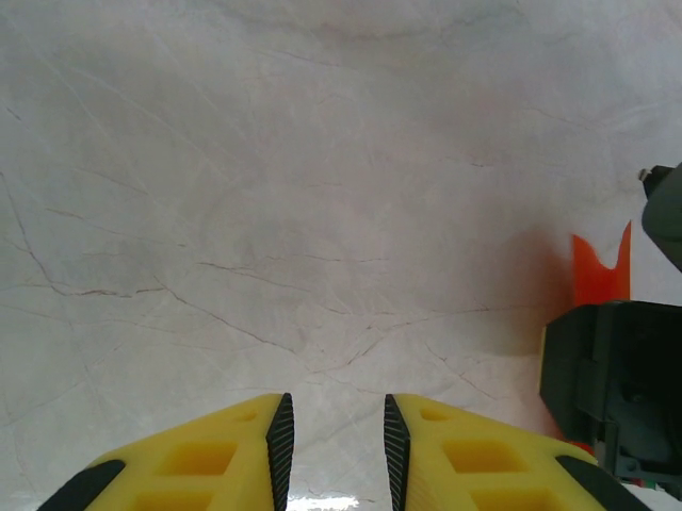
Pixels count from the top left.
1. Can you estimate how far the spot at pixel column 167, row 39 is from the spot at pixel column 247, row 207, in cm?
7.1 centimeters
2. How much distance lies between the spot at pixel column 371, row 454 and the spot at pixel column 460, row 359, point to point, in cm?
6.8 centimeters
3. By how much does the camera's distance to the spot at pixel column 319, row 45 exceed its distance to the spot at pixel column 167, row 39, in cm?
2.9 centimeters
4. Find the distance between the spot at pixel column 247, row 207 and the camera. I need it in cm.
17.4 centimeters
